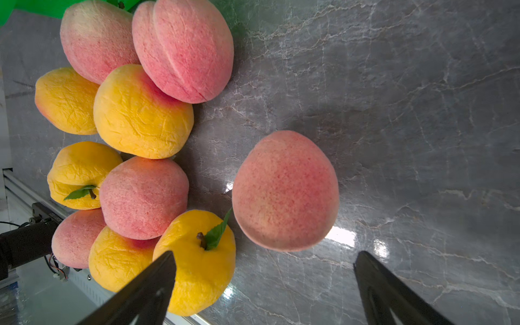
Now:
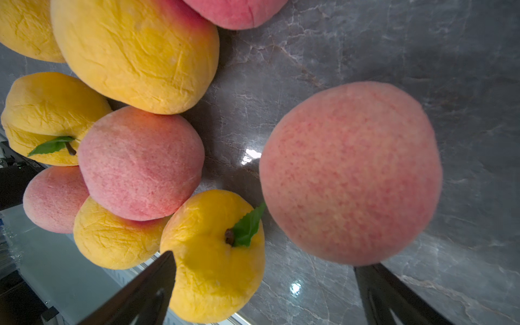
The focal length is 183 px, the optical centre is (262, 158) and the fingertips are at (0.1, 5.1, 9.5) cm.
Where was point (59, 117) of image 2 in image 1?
[88, 171]
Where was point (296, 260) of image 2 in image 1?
[265, 266]
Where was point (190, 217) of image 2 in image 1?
[173, 228]
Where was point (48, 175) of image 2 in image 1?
[73, 217]
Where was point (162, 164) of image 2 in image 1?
[154, 191]
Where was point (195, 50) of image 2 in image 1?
[173, 117]
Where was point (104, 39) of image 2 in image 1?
[121, 119]
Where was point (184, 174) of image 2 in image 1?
[170, 199]
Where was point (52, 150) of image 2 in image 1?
[79, 196]
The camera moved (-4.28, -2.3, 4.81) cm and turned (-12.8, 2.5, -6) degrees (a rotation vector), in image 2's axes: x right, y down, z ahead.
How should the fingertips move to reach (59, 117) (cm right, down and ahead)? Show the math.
Match in image 1: (88, 171)
Lens distortion: small, but non-square pixels can throw off triangulation
Depth by eye ~ 15.1 cm
Right of the camera ~ -16.9 cm
Down from the camera ~ -3.2 cm
From the fingertips = (right, down, depth) - fingertips = (-16.9, -3.2, 15.1) - (0.1, 5.1, 9.5) = (-17.0, -8.3, 5.6) cm
If I closed now, would that point be between the fingertips? no
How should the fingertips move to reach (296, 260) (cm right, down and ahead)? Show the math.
Match in image 1: (265, 266)
Lens distortion: small
Corrected for the turn = (265, 266) rotated by (12.8, -2.5, 6) degrees = (249, 216)
Disparity in x = 249 - 296 = -47 px
Pixels from centre = 249 - 262 = -13 px
Depth = (focal length * move right - pixels from centre * move ahead) / disparity = (183 * (-4.28) - (-13) * 4.81) / (-47) = (-783.24 - (-62.53)) / (-47) = -720.71 / (-47) = 15.3 cm
Right of the camera ~ 2.8 cm
Down from the camera ~ 7.9 cm
From the fingertips = (right, down, depth) - fingertips = (2.8, 7.9, 15.3) - (0.1, 5.1, 9.5) = (2.7, 2.8, 5.8) cm
If I closed now, would that point be between the fingertips? no
